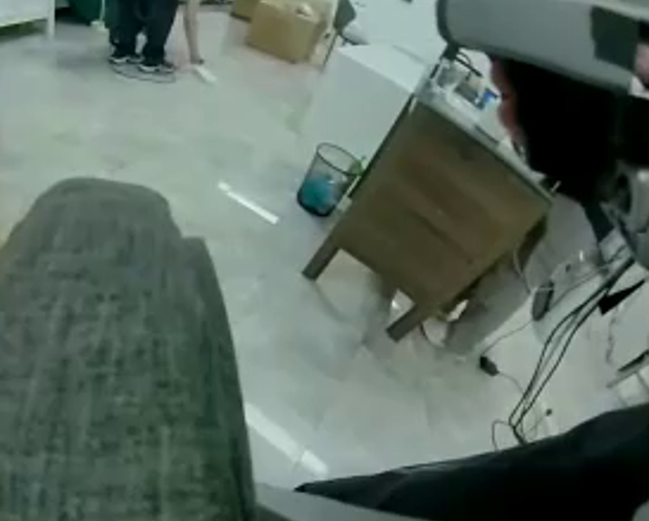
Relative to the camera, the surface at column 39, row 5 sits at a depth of 174.7 cm.
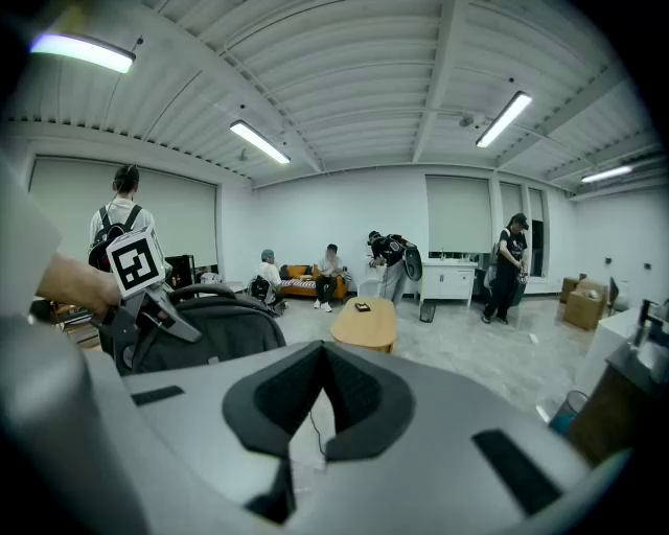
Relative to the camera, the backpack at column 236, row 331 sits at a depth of 24.2 cm.
